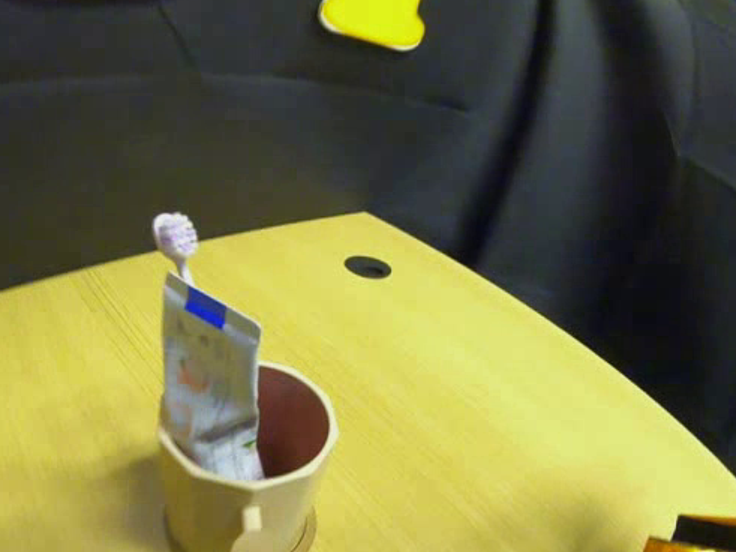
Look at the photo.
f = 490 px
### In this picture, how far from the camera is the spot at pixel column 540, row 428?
39.1 centimetres from the camera.

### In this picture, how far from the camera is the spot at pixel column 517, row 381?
44.9 centimetres from the camera.

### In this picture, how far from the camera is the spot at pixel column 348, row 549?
23.9 centimetres from the camera.

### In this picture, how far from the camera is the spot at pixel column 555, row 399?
43.7 centimetres from the camera.

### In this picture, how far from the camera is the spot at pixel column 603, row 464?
36.3 centimetres from the camera.

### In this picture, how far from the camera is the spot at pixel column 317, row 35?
43.8 centimetres from the camera.

